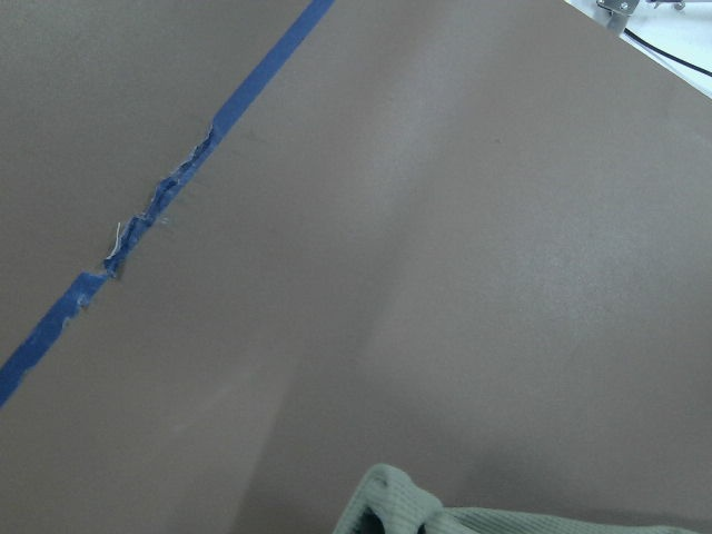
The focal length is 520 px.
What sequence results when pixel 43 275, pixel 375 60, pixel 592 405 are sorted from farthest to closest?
pixel 375 60 > pixel 592 405 > pixel 43 275

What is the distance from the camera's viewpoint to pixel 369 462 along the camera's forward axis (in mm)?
222

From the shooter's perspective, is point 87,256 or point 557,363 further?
point 557,363

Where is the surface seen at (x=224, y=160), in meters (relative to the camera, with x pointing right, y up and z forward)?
(-0.063, 0.052, 0.246)

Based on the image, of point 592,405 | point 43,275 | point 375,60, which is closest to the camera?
point 43,275

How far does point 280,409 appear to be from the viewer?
0.220 metres

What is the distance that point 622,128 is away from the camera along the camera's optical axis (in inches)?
11.86

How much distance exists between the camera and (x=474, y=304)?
25.2cm

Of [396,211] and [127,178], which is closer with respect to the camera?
[127,178]

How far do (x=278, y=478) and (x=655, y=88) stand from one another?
309mm

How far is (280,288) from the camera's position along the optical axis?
0.771 feet

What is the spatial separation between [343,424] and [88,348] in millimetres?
110

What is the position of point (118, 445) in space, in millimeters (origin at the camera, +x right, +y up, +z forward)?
(-94, -70, 205)

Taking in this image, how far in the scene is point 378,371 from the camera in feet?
0.766

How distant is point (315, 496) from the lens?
0.214 metres

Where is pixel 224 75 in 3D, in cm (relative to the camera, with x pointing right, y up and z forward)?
(-6.6, 9.7, 25.8)

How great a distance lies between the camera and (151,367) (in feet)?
0.705

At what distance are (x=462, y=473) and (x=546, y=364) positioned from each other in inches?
2.65

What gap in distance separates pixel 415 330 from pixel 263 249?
0.080 meters

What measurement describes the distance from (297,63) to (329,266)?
0.110 metres

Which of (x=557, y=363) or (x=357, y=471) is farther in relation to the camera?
(x=557, y=363)

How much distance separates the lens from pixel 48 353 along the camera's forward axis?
20.8cm

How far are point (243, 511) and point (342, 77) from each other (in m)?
0.212
